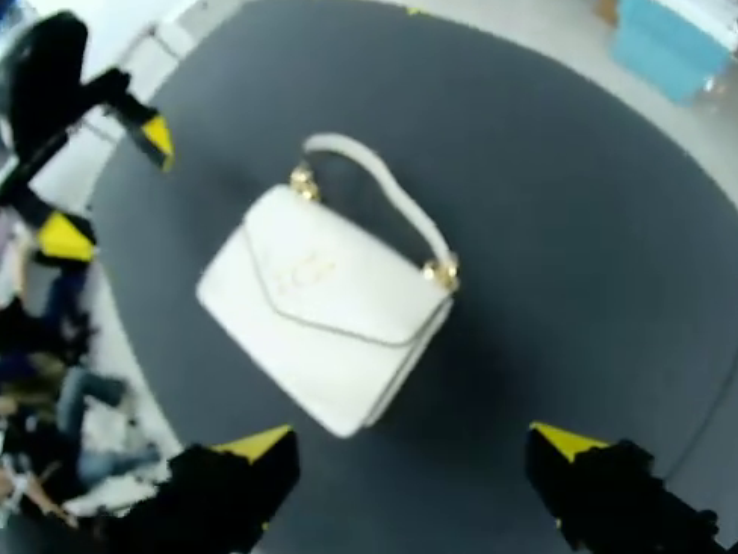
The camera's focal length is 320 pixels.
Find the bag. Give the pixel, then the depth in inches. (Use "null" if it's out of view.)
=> 328,305, 9 inches
